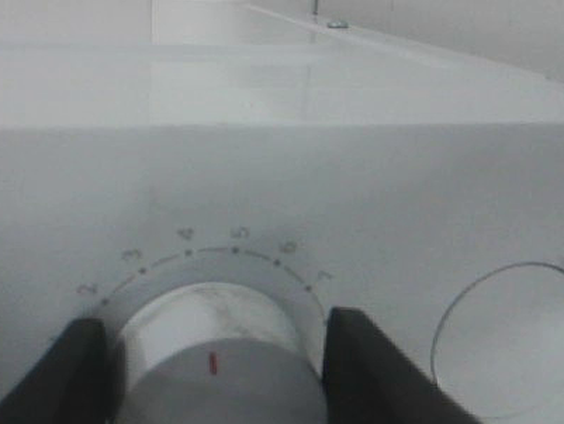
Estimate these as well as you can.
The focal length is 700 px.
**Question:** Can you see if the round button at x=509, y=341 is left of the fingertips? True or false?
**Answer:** False.

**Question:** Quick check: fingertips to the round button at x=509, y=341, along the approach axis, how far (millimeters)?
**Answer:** 10 millimeters.

